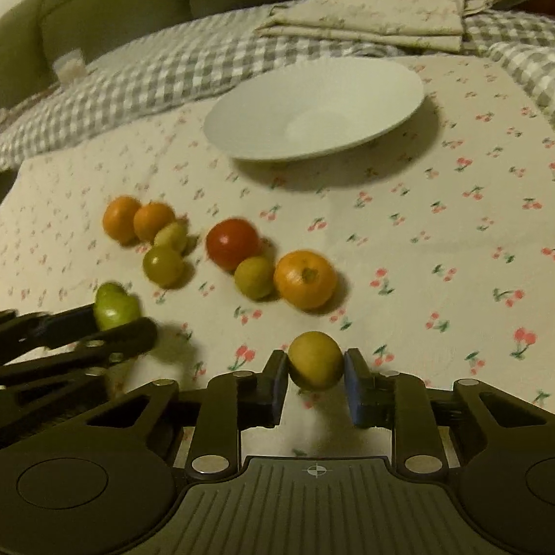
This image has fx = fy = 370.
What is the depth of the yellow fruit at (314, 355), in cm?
13.8
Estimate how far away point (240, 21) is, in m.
0.63
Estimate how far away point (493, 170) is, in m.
0.25
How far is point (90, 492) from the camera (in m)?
0.04
